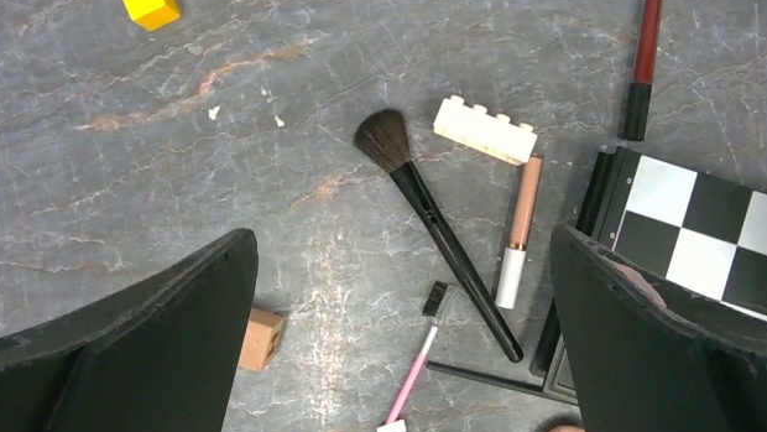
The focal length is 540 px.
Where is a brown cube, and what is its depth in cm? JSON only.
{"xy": [266, 323], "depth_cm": 34.3}
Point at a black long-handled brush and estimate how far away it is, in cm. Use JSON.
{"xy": [379, 140], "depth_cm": 35.4}
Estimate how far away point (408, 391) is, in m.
0.36
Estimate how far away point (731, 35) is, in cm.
36.8
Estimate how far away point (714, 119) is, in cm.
36.6
